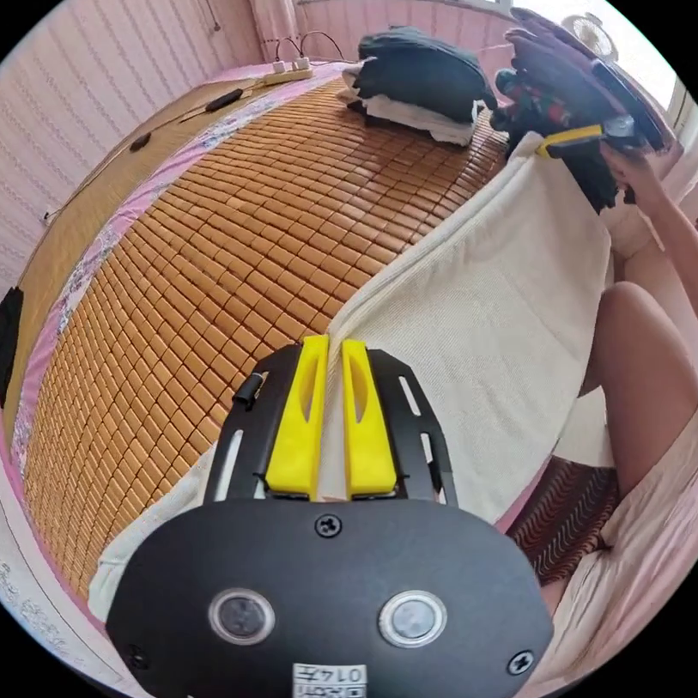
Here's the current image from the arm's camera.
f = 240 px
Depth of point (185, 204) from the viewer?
35.8 cm
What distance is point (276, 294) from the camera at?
29.5 cm
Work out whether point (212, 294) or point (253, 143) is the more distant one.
point (253, 143)
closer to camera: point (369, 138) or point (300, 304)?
point (300, 304)
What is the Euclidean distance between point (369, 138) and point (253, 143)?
26.3 cm
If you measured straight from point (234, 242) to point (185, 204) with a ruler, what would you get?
20.0 cm
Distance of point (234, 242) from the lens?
32.0 cm
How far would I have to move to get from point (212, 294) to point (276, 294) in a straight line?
9.9 cm
